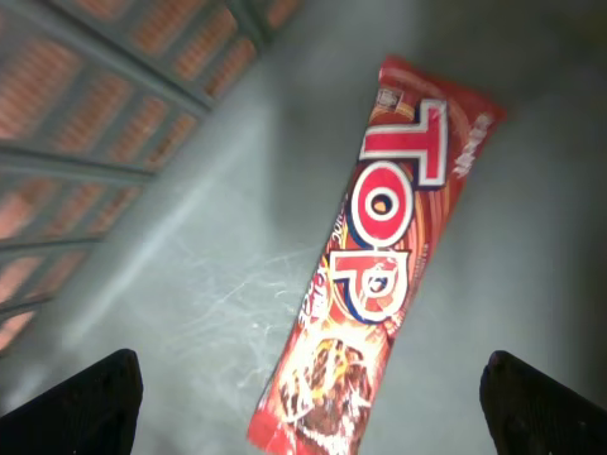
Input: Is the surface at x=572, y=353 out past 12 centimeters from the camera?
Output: Yes.
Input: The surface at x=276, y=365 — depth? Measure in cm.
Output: About 19.3 centimeters.
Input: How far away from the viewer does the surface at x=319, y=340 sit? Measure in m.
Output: About 0.179 meters.
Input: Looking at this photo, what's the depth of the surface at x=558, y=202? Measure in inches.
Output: About 6.9 inches.
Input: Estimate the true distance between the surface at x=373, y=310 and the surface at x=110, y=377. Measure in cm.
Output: About 11.4 centimeters.
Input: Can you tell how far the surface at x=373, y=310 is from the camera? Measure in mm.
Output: About 174 millimeters.
